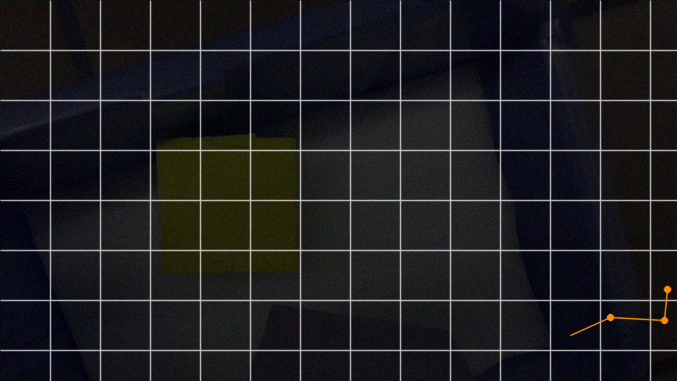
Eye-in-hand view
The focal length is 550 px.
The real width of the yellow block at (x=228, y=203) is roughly 2.3 inches.
